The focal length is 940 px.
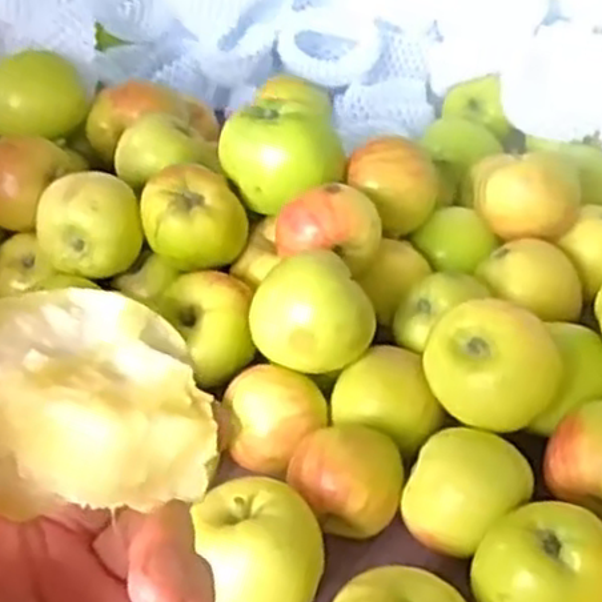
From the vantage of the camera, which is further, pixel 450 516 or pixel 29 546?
pixel 450 516

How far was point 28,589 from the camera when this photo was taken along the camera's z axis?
0.240m

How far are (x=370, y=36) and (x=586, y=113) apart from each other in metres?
0.179

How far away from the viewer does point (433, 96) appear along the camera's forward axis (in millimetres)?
746

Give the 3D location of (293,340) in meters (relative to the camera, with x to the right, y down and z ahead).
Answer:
(-0.004, 0.020, 0.470)

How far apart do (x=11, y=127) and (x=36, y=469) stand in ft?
1.595

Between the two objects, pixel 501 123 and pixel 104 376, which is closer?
pixel 104 376

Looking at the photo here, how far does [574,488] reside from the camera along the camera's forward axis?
0.443 meters

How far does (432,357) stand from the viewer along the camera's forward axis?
469mm

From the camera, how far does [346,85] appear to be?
728 millimetres

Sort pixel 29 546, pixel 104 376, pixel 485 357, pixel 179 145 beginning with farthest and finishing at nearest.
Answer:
pixel 179 145, pixel 485 357, pixel 29 546, pixel 104 376

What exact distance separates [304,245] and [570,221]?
6.67 inches

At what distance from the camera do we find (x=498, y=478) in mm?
443

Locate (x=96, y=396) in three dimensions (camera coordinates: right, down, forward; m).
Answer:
(-0.045, 0.021, 0.208)

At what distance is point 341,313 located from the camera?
1.551ft

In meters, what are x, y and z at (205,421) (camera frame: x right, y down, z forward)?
(-0.022, 0.028, 0.219)

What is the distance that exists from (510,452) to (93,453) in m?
0.287

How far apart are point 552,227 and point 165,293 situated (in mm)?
234

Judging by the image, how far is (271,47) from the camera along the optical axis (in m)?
0.734

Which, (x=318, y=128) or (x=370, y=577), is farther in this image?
(x=318, y=128)

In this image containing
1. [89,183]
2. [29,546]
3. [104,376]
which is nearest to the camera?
[104,376]

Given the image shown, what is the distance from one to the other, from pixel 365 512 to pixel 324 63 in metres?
0.404

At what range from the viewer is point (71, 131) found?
0.667 meters
